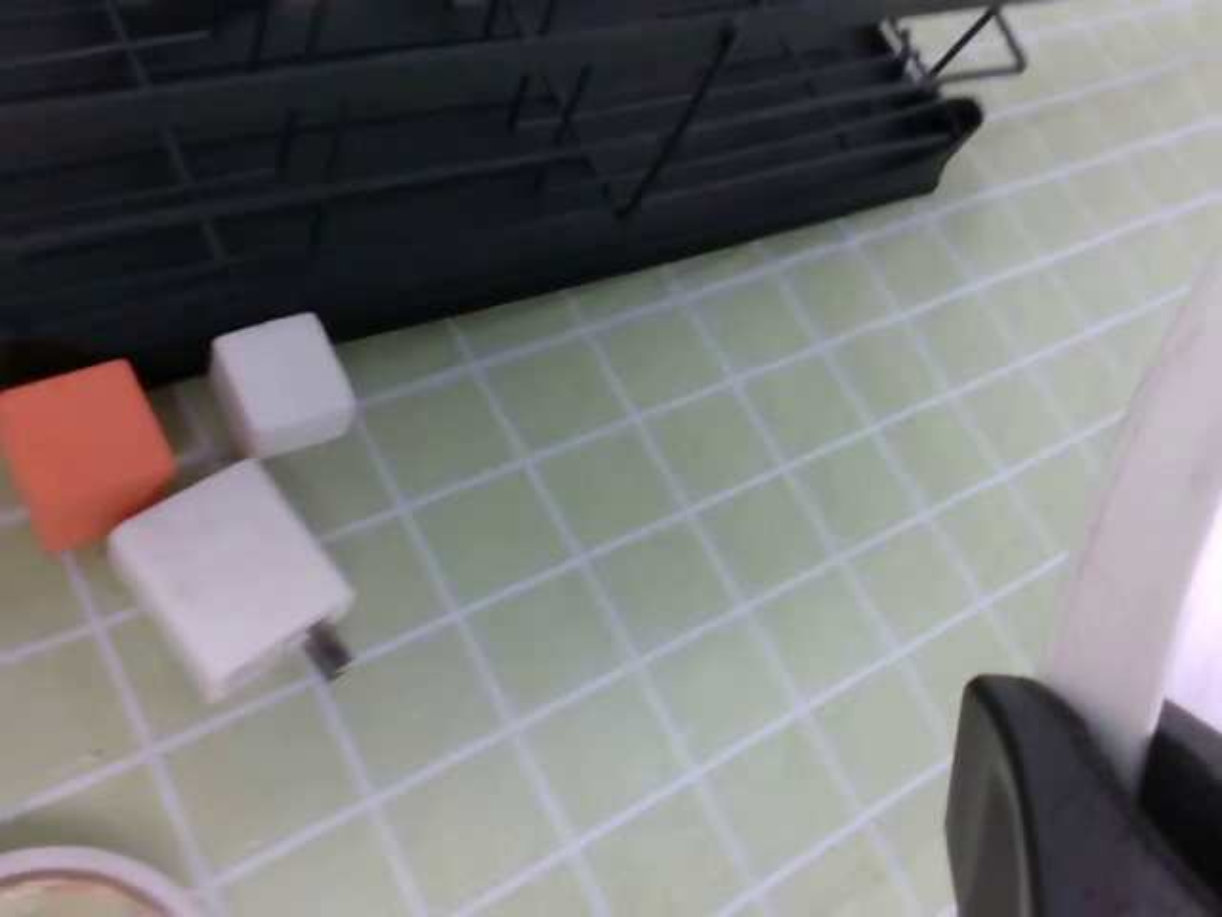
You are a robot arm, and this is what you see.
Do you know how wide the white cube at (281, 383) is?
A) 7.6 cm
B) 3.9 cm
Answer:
B
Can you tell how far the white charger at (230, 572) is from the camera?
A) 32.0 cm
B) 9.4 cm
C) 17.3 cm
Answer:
A
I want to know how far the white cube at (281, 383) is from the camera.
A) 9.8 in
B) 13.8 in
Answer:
B
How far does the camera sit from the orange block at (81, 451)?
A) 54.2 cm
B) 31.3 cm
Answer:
B
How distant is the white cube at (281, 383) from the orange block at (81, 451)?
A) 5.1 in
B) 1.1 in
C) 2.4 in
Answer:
C
